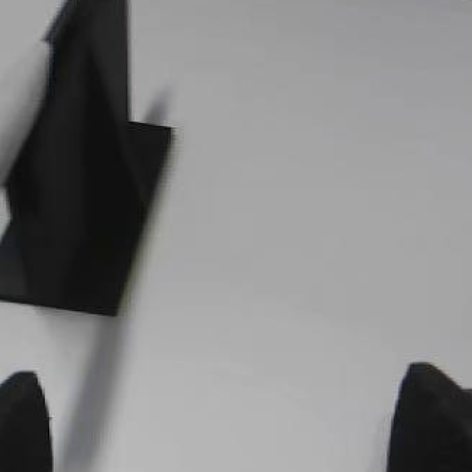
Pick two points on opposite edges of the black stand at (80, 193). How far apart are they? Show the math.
True size ~ 16.6 cm
Edge pixels: (49, 306), (127, 25)
Size in the image = sqrt((127 - 49)**2 + (306 - 25)**2) = 292 px
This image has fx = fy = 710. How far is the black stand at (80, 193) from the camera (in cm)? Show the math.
Depth = focal length * true size / size in the image = 710 * 16.6 / 292 = 40.4 cm
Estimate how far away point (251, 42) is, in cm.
55.0
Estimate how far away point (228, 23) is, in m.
0.563
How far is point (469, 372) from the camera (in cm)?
38.0
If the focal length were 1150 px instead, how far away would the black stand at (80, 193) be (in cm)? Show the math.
Depth = focal length * true size / size in the image = 1150 * 16.6 / 292 = 65.4 cm
